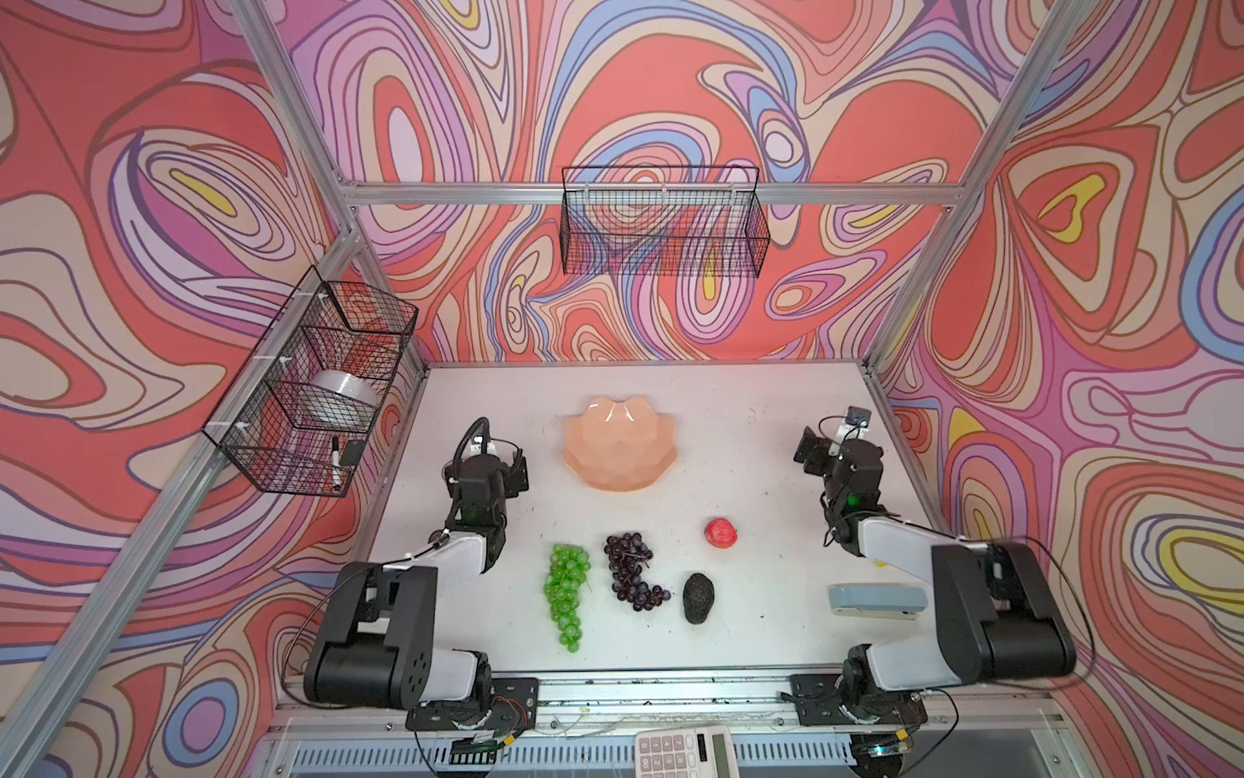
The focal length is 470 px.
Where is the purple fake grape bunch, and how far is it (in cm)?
(627, 555), 86.2 cm
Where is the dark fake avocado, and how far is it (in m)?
(698, 591), 0.815 m
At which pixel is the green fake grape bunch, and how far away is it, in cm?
(569, 563), 84.9 cm
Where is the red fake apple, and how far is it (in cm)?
(721, 533), 88.8 cm
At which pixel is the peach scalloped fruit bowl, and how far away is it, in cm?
(615, 445), 106.1 cm
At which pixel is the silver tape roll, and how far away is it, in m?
(338, 388), 0.749 m
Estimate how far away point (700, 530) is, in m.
0.935
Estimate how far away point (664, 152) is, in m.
0.894
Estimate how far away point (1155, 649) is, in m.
0.605
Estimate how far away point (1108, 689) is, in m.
0.667
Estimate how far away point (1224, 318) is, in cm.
53.3
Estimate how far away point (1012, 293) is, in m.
0.828
